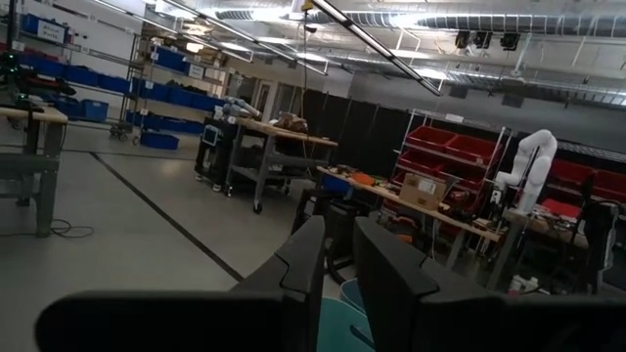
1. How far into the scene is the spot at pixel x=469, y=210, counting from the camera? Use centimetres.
Roughly 285.3 cm from the viewpoint.
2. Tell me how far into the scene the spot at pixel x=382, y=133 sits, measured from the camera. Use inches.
That's 177.8 in.
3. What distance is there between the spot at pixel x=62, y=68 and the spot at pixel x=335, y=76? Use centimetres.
About 406.5 cm.
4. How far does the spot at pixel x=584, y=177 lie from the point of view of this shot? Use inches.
It's 131.9 in away.
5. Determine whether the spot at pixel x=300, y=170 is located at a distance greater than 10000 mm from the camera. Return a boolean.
False
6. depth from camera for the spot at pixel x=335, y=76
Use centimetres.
It's roughly 535.9 cm from the lens.
